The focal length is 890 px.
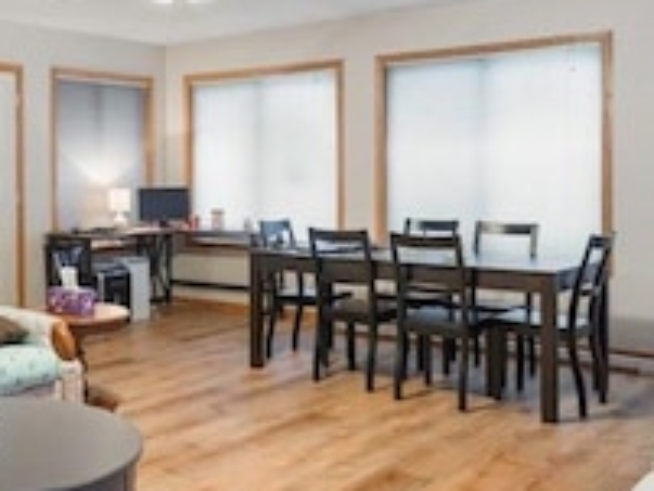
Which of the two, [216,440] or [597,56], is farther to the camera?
[597,56]

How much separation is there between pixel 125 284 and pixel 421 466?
145 inches

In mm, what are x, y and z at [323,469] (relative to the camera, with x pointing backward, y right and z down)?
(-3899, -55, 915)

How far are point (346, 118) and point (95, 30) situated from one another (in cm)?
214

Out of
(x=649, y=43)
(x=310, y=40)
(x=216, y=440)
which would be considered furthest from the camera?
(x=310, y=40)

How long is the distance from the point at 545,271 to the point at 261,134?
3.35 metres

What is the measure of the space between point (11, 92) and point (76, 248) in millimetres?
1332

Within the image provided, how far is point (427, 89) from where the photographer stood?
6.81 m

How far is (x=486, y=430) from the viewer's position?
4611mm

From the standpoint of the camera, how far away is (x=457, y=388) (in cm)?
533

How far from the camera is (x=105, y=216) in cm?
755

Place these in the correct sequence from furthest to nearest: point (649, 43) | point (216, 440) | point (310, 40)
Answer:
1. point (310, 40)
2. point (649, 43)
3. point (216, 440)

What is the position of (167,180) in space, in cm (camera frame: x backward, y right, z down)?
(-813, -148, -60)

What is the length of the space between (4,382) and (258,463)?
1129mm

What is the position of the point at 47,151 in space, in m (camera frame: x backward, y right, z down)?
(-6.88, -2.25, -0.75)

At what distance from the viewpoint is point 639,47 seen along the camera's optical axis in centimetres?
606

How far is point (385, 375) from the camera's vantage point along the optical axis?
570 cm

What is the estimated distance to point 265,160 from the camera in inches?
301

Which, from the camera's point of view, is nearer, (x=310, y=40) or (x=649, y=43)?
(x=649, y=43)

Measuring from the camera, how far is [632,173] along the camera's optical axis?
20.2 feet

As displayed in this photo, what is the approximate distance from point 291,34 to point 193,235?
6.38ft

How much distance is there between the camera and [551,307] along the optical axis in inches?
190
